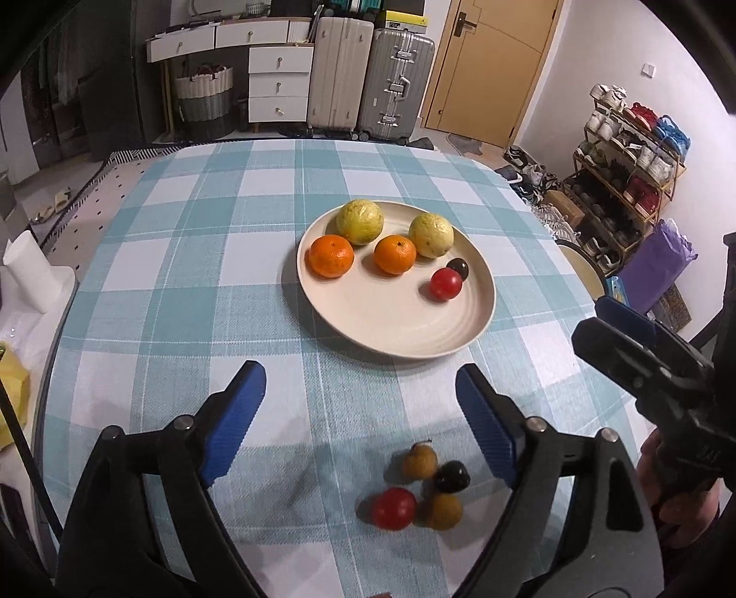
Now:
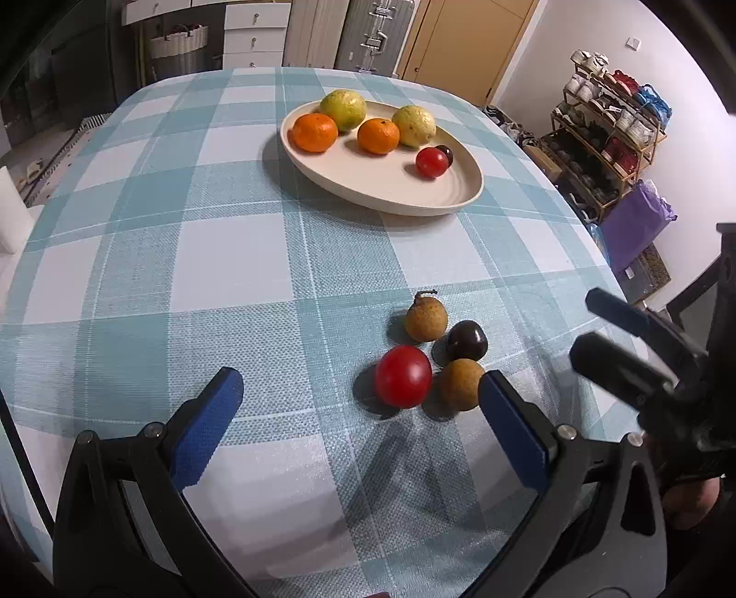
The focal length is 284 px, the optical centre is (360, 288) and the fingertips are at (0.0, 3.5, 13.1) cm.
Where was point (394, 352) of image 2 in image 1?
[389, 493]
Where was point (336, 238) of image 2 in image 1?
[349, 382]
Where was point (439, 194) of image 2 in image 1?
[452, 318]
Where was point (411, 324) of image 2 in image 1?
[405, 469]
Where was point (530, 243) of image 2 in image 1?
[537, 354]
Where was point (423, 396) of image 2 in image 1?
[410, 521]
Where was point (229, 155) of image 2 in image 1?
[250, 275]
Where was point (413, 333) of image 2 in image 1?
[406, 475]
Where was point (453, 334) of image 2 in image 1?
[441, 472]
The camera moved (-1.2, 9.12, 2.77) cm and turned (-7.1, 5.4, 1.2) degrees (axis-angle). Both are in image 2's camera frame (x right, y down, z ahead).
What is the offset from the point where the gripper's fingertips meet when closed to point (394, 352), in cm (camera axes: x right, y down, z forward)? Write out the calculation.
In image 1: (389, 493)
Lens distortion: too large to triangulate
Estimated depth ≈ 15.2 cm
Right of the camera = (x − centre x) × depth ÷ focal length = (394 − 360) × 15.2 ÷ 284 = 1.8 cm
Down from the camera = (y − centre y) × depth ÷ focal length = (352 − 288) × 15.2 ÷ 284 = 3.4 cm
From the fingertips = (right, down, depth) − fingertips = (1.8, 3.4, 15.2) − (0.0, 3.5, 13.1) = (1.8, -0.1, 2.1) cm
Would closing now pinch that exact spot? no
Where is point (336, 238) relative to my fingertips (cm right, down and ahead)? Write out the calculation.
In image 1: (349, 382)
Lens distortion: small
With the camera's turn undone = (349, 382) rotated by (7.1, -5.4, -1.2) degrees = (324, 345)
Shift in y = 345 − 238 = 107 px
Pixels from centre = 345 − 288 = 57 px
Depth = (focal length × move down − pixels from centre × move ahead) ÷ shift = (284 × 9.12 − 57 × 2.77) ÷ 107 = (2590.08 − 157.89) ÷ 107 = 2432.19 ÷ 107 = 22.7 cm
Right of the camera = (x − centre x) × depth ÷ focal length = (336 − 360) × 22.7 ÷ 284 = -1.9 cm
Down from the camera = (y − centre y) × depth ÷ focal length = (238 − 288) × 22.7 ÷ 284 = -4.0 cm
From the fingertips = (right, down, depth) − fingertips = (-1.9, -4.0, 22.7) − (0.0, 3.5, 13.1) = (-1.9, -7.5, 9.6) cm
Would closing now pinch that exact spot? no
